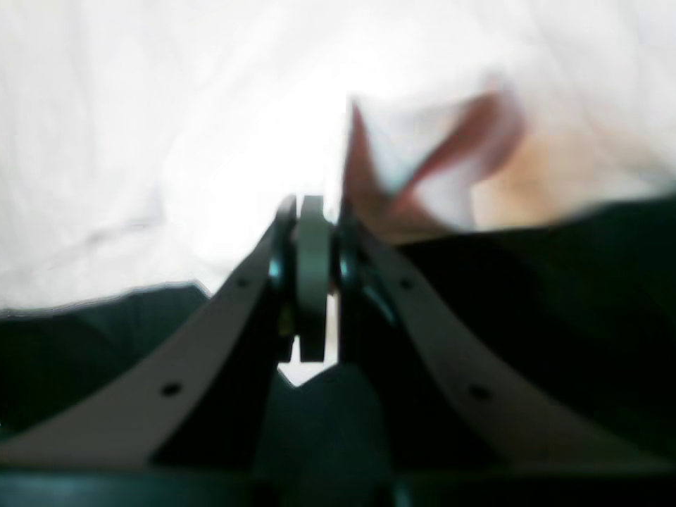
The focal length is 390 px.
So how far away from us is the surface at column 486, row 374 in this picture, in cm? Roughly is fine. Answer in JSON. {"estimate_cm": 6}
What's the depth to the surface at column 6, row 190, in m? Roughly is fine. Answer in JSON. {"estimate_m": 0.35}
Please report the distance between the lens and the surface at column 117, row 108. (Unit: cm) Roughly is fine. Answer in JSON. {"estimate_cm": 24}
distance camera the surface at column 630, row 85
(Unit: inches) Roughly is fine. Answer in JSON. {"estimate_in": 4}
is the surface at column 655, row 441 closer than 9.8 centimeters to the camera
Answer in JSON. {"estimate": false}
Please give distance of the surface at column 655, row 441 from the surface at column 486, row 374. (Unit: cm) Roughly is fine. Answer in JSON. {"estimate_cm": 11}
